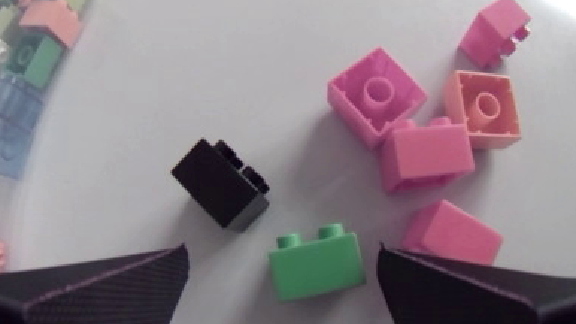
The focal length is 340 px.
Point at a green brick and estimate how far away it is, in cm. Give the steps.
Position in the image: (317, 268)
Endpoints: (272, 271), (358, 252)
Size in pixels = √((358 − 272)² + (271 − 252)²) = 88 px
Physical size ≈ 3.1 cm
Distance from the camera = focal length × physical size ÷ size in pixels = 340 × 3.1 ÷ 88 = 12.0 cm
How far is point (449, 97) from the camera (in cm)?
14.3
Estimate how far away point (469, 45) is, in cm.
15.4
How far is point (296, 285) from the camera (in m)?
0.112
